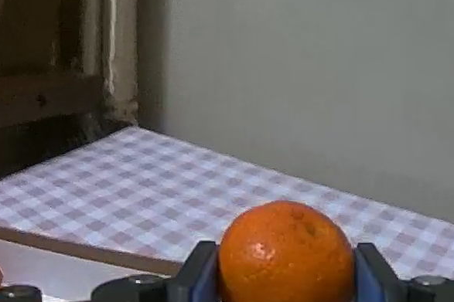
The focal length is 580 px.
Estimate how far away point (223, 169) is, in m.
0.589
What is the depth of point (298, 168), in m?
0.638
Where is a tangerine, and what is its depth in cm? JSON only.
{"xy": [286, 269], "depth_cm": 12.1}
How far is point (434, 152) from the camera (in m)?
0.547
